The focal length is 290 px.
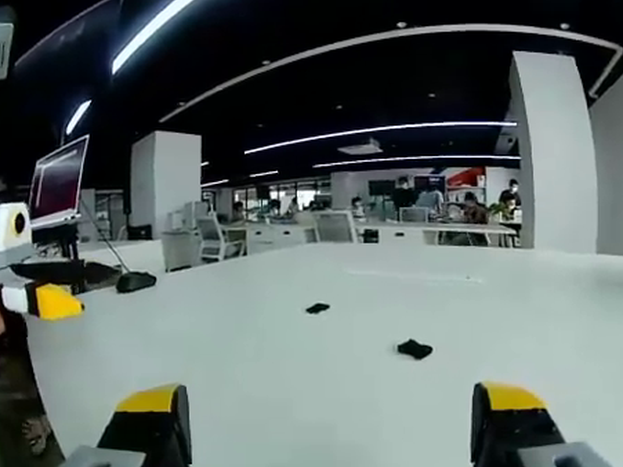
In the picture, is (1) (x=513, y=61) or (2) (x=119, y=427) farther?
(1) (x=513, y=61)

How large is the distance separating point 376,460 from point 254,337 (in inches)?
8.26

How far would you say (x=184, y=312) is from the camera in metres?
0.397

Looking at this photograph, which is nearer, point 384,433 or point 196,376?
point 384,433

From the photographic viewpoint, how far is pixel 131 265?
1.893 metres

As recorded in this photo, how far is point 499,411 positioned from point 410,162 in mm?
5123

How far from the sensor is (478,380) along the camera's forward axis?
0.184m

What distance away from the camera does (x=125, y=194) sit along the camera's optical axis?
16.199ft

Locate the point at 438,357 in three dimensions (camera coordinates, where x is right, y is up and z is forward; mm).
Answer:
(118, -114, 235)

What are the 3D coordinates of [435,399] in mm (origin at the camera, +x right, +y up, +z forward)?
(89, -119, 172)

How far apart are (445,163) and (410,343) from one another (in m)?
5.011

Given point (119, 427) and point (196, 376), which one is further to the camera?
point (196, 376)

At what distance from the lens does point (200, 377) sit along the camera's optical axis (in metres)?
0.219

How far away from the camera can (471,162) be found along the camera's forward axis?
440.6 centimetres

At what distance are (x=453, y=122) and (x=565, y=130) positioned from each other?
8.116ft

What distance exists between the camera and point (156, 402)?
3.16 inches

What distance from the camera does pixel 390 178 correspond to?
4847mm

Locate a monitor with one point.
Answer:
(55, 180)
